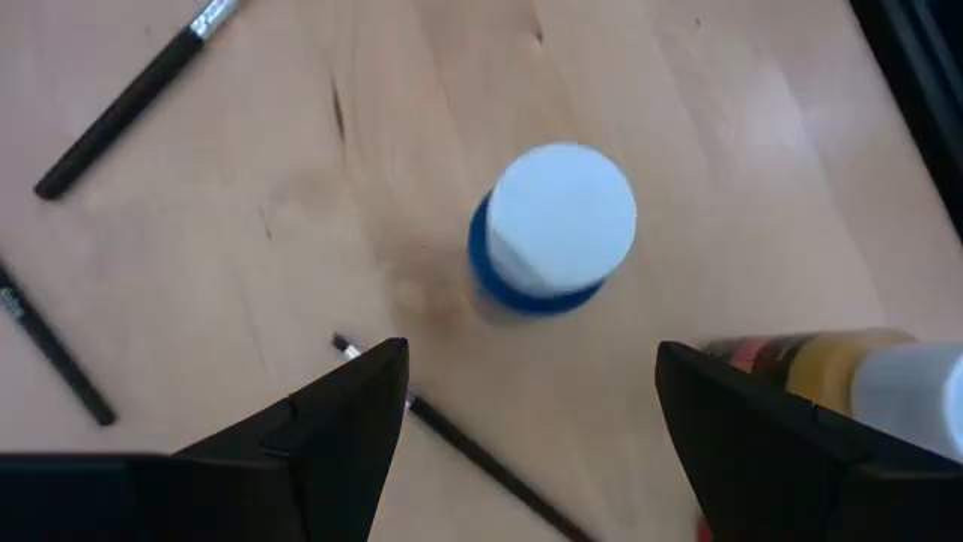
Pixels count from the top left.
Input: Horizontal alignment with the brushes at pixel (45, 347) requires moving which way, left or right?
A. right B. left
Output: B
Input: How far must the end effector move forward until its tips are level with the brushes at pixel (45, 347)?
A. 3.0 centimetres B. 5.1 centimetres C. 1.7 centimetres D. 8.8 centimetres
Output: B
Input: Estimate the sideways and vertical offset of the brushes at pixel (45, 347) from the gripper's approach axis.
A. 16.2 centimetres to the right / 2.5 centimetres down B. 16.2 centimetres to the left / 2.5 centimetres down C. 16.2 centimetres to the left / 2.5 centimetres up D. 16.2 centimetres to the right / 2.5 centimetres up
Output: B
